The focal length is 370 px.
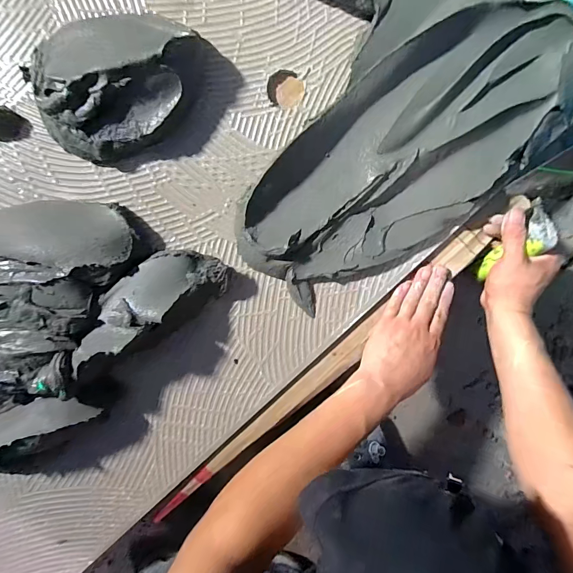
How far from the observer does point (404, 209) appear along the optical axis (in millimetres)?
466

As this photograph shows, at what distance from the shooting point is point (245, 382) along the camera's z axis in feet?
1.595

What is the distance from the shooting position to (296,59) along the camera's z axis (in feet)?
1.453

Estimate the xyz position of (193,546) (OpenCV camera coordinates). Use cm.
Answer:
(-8.1, 22.8, 32.2)

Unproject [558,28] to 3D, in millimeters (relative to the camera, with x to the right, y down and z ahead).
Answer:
(315, -300, 428)

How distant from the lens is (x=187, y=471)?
0.497m

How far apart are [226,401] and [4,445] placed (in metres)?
0.245

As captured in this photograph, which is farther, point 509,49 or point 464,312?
point 464,312

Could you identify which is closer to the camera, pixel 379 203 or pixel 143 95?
pixel 143 95

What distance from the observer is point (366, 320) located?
497 mm

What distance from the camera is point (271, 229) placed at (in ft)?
1.489

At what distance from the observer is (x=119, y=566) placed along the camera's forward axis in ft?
1.961

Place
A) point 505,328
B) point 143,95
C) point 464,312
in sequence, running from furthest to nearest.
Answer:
point 464,312
point 505,328
point 143,95

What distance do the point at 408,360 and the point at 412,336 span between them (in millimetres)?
30

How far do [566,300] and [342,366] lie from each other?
390 mm

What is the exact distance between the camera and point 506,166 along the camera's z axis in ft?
1.469

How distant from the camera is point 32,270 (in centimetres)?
39.8

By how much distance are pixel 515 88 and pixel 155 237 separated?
1.552 ft

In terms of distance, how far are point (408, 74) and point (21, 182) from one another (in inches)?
18.88

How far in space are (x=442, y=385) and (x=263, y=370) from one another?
1.068 ft

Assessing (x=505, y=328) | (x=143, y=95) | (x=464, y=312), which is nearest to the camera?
(x=143, y=95)

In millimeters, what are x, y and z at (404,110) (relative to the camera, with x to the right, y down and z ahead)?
(142, -212, 444)

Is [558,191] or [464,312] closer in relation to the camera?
[558,191]
